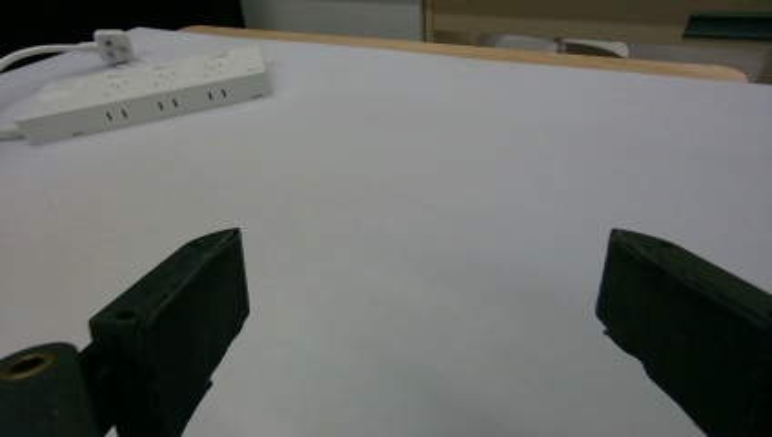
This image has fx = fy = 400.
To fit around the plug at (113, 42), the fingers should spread 4.0cm.
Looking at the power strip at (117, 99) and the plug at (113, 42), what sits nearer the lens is the power strip.
